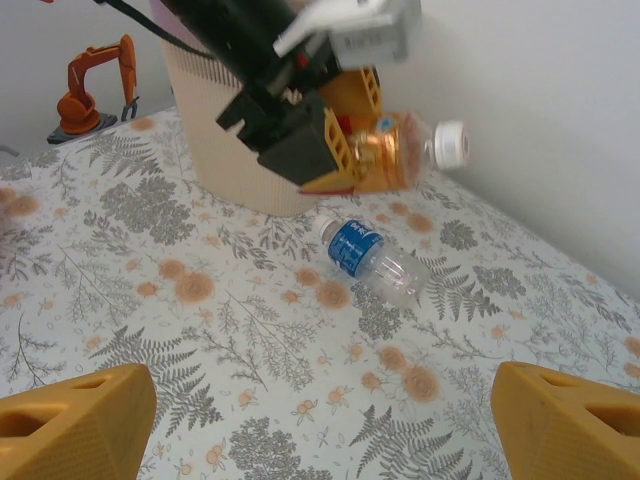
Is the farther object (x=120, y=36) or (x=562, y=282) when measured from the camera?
(x=120, y=36)

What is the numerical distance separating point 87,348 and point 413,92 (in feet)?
2.10

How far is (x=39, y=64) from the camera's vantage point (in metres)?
0.61

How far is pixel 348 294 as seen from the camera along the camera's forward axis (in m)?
0.51

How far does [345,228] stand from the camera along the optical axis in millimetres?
494

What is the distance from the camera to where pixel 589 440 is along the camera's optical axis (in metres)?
0.06

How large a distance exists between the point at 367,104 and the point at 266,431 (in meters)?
0.32

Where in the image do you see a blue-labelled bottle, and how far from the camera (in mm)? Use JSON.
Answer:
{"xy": [373, 258], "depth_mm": 481}

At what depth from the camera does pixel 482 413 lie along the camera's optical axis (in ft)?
1.40

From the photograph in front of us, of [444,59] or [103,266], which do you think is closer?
[103,266]

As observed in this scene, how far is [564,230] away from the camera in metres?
0.63

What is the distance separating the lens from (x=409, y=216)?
24.08 inches

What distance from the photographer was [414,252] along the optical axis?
1.853ft

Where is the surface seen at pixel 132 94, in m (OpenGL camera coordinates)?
(-0.361, 0.277, -0.749)

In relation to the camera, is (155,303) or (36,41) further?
(36,41)

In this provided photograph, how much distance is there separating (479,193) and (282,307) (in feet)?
1.44

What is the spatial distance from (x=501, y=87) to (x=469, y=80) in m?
0.05

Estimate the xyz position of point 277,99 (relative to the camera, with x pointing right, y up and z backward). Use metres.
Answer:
(-0.027, 0.085, -0.240)
